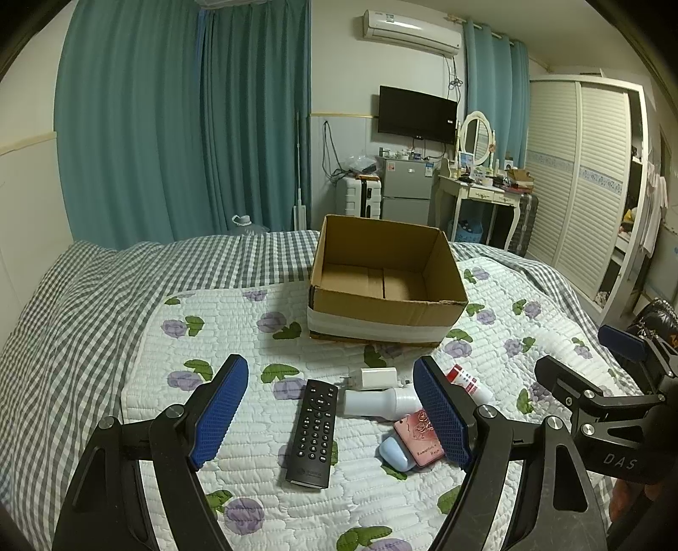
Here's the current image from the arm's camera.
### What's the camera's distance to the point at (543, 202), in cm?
around 173.3 cm

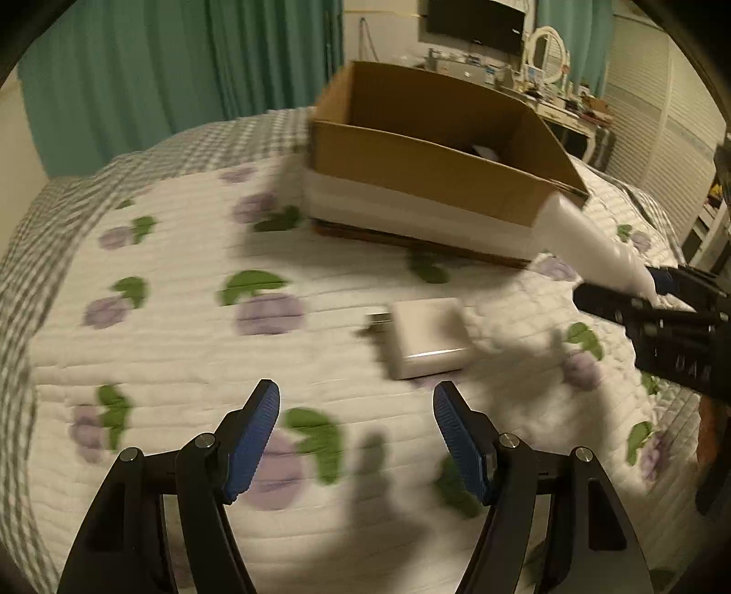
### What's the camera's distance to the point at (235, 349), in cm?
around 16.6 cm

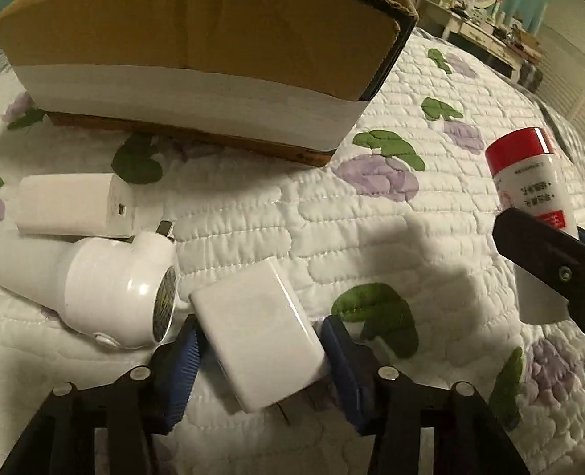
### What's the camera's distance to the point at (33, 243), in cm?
around 8.0 cm

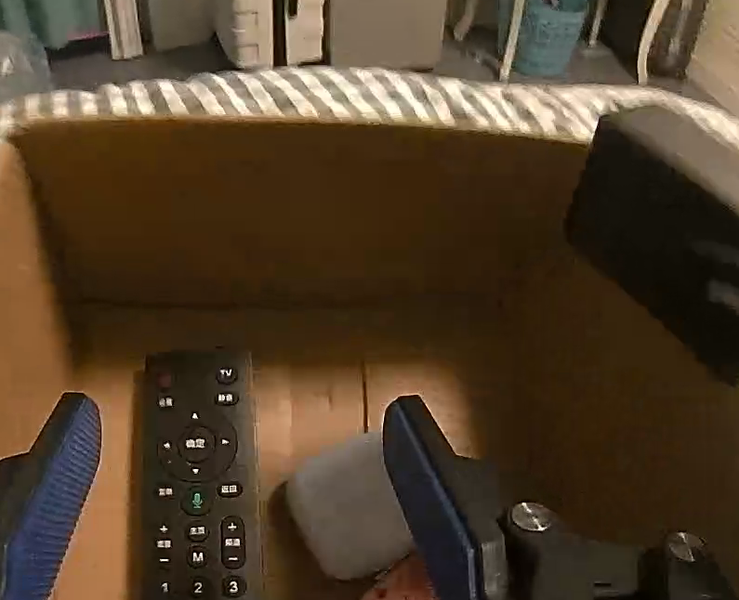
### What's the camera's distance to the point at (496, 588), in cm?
around 7.3 cm

